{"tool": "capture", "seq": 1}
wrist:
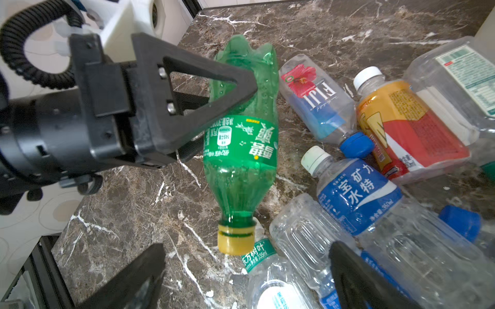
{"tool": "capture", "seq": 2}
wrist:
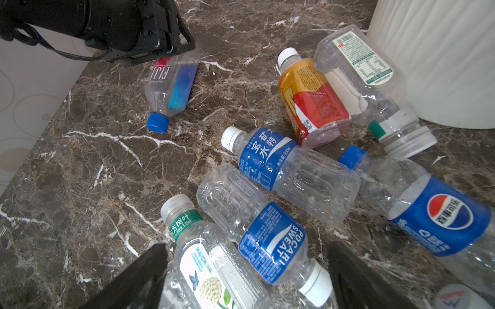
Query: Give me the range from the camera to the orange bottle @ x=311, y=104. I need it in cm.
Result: 19.6 cm.
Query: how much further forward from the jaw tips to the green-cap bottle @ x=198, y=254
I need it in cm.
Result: 5.3 cm.
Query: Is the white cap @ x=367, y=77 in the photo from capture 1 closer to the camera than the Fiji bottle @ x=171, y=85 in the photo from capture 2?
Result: Yes.
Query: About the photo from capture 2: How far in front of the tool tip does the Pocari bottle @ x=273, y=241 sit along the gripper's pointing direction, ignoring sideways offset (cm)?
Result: 4.7 cm.
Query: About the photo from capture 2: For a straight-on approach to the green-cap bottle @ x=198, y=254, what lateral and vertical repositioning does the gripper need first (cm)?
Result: 4.9 cm left, then 7.9 cm down.
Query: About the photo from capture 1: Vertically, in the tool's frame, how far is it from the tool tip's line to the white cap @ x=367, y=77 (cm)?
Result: 7.0 cm up.
